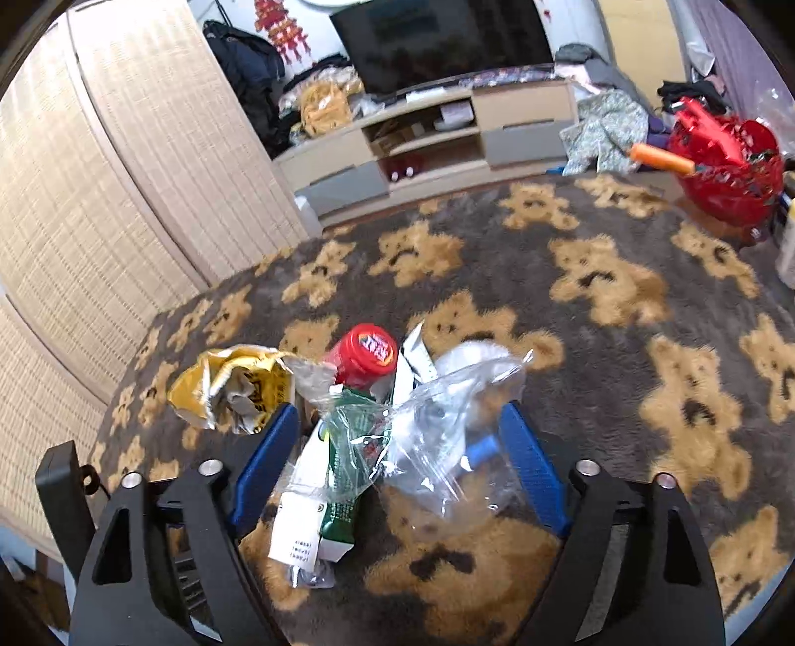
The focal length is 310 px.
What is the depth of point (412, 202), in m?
1.419
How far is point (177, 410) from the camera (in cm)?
15.2
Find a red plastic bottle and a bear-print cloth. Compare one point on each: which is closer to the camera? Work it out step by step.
Red plastic bottle: pixel (365, 355), depth ≈ 18.0 cm
Bear-print cloth: pixel (586, 297), depth ≈ 22.1 cm
Compare the depths: 18.0 < 22.1
Answer: red plastic bottle
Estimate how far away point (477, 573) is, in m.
0.125
